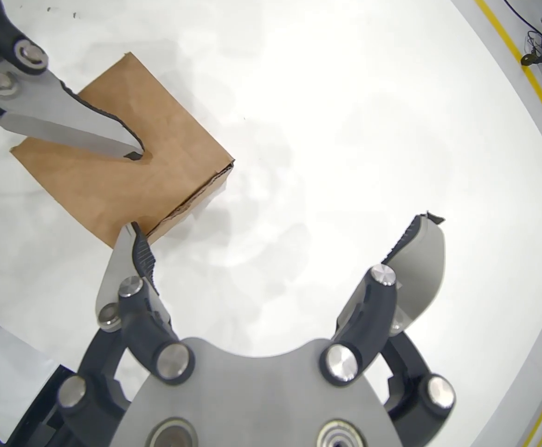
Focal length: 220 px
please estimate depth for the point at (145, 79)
108 mm
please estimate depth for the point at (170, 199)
117 mm
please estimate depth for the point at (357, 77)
227 mm
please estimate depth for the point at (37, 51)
59 mm
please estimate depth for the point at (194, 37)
183 mm
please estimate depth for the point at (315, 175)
227 mm
